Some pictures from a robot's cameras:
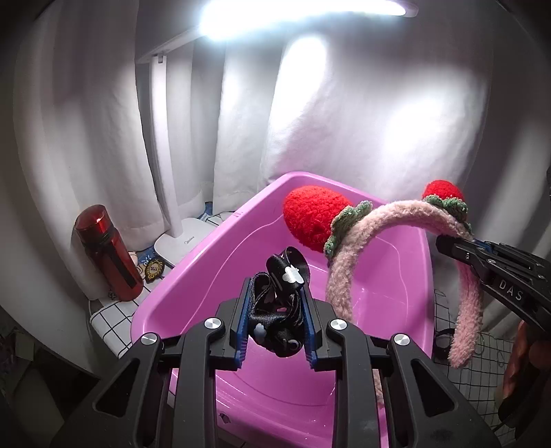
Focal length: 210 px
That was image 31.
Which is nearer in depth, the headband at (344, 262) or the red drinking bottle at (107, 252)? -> the headband
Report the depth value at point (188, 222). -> approx. 18.7 inches
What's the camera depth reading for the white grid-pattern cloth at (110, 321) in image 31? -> approx. 10.2 inches
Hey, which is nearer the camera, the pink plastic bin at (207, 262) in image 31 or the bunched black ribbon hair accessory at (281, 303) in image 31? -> the bunched black ribbon hair accessory
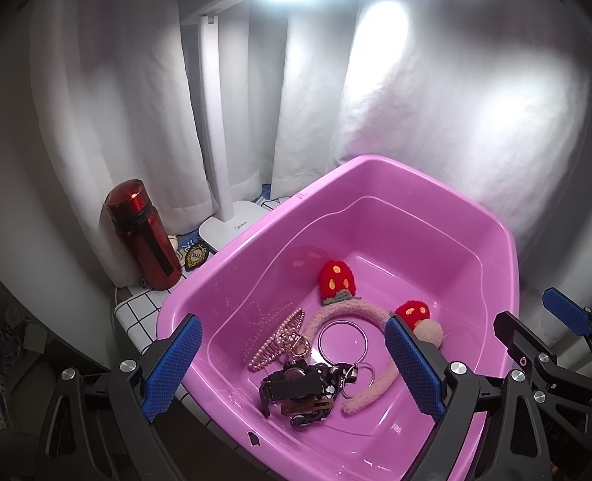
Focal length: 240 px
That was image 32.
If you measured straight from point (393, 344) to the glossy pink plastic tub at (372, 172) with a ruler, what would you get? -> approx. 10.9 inches
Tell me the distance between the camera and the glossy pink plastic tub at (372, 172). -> approx. 12.8 inches
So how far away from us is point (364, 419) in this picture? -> approx. 9.3 inches
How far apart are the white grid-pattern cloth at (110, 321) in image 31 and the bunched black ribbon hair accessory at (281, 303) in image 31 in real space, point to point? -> approx. 13.7 inches
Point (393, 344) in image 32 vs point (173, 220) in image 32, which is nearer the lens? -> point (393, 344) in image 32
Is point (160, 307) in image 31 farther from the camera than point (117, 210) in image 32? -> no
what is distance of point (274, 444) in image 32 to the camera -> approx. 3.7 inches
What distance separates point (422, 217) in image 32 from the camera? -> approx. 12.6 inches
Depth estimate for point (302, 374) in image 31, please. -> approx. 10.5 inches
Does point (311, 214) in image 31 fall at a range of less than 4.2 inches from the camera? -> no
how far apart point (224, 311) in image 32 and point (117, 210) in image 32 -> approx. 7.9 inches
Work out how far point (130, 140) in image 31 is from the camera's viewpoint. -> approx. 10.2 inches
